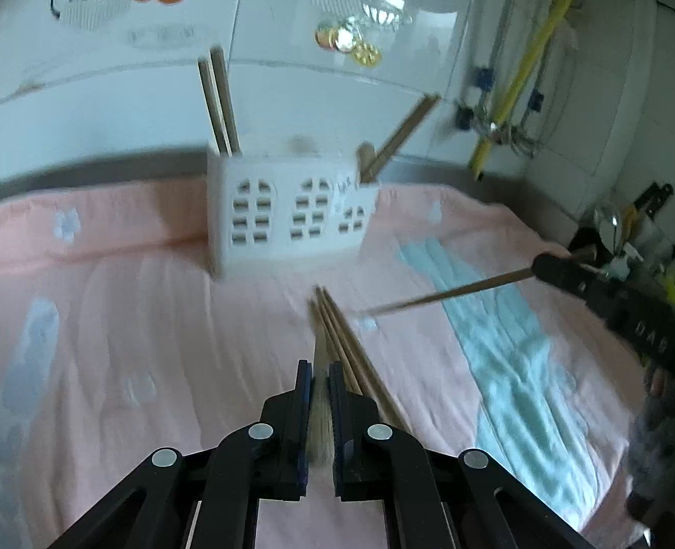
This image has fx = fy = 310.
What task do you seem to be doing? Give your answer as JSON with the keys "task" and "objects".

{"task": "sorting sticks with a holder", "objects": ["wooden sticks that look like chopsticks", "white slotted holder"]}

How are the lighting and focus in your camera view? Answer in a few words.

Dim lighting, slightly soft and blurry

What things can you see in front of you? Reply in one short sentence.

I see a white slotted holder, several thin wooden sticks, a pink and blue cloth, a second black gripper, and a tiled wall with pipes.

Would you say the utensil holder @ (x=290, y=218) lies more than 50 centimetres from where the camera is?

No.

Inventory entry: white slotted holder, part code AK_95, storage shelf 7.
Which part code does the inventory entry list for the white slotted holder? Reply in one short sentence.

The listed part code is AK_95.

